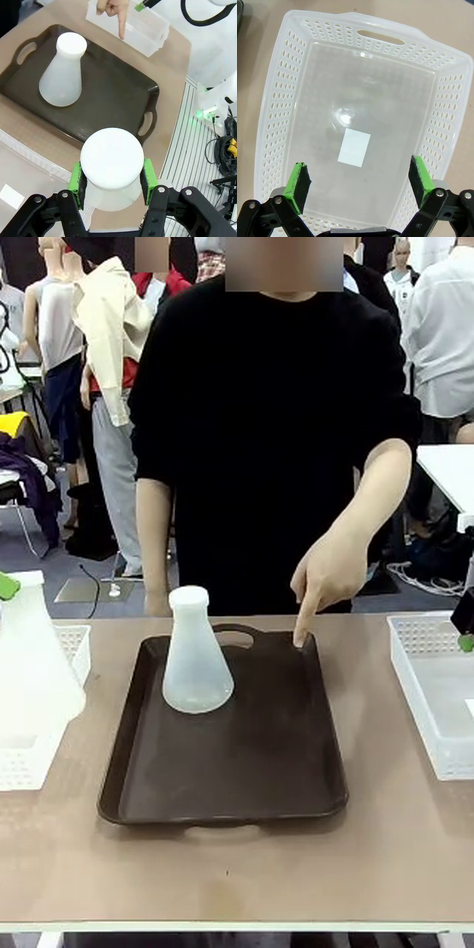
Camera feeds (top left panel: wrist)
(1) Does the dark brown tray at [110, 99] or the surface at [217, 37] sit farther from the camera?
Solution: surface at [217, 37]
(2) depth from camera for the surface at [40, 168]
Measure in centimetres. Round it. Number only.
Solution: 34
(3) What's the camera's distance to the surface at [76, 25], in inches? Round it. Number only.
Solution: 21
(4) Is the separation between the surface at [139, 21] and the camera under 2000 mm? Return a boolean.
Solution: True
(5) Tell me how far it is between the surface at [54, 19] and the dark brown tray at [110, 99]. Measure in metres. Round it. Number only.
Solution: 0.34
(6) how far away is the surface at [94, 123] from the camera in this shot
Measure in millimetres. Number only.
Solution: 437
